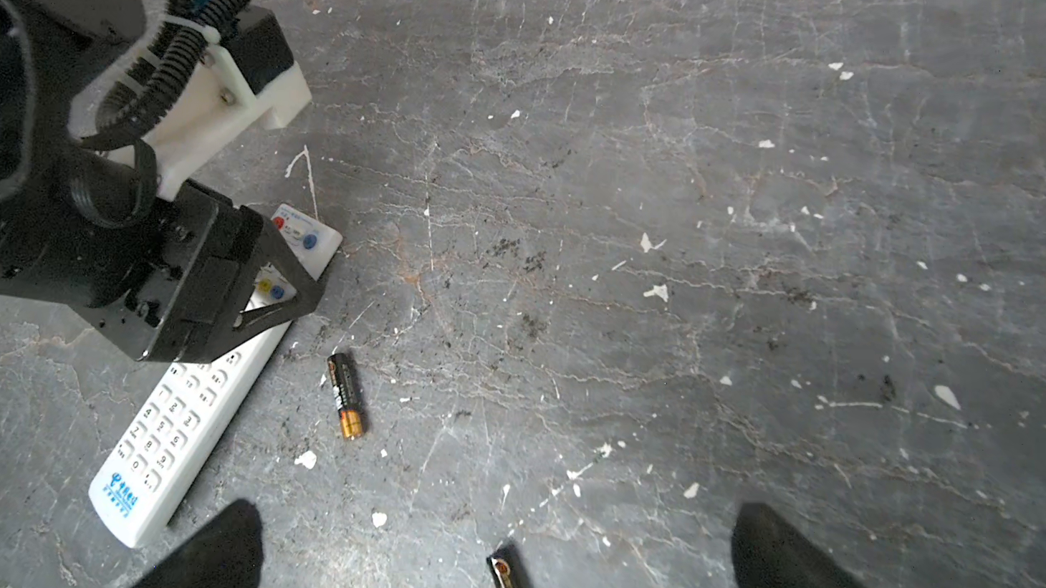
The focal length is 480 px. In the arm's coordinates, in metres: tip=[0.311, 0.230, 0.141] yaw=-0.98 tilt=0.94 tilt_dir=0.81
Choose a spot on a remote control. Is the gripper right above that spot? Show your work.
Remote control: at (150, 470)
Spot straight below the gripper: (583, 506)
Error right in the picture ≈ -0.230 m
Error up in the picture ≈ 0.017 m
Picture right, in the arm's axes = (cos(yaw), sin(yaw)) = (cos(-0.98), sin(-0.98)) = (0.557, -0.830)
Picture up, in the arm's axes = (-sin(yaw), cos(yaw)) = (0.830, 0.557)
Move = error right × picture right + error up × picture up = -0.230 × (0.557, -0.830) + 0.017 × (0.830, 0.557) = (-0.114, 0.200) m
Goal = tip + move = (0.311, 0.230) + (-0.114, 0.200) = (0.197, 0.430) m
Distance to move = √((-0.114)² + 0.200²) = 0.230 m
Lined up (within 0.02 m)? 0.230 ≥ 0.02, so no
